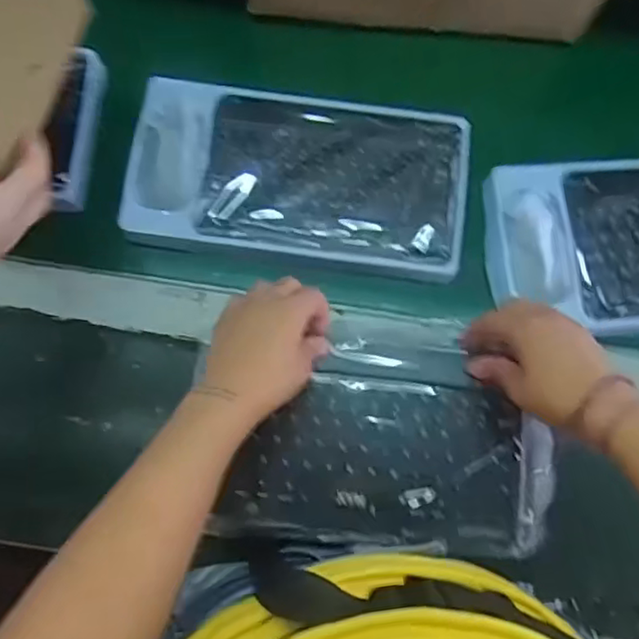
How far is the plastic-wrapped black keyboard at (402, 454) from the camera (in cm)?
50.6
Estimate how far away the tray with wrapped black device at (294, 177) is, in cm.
62.0
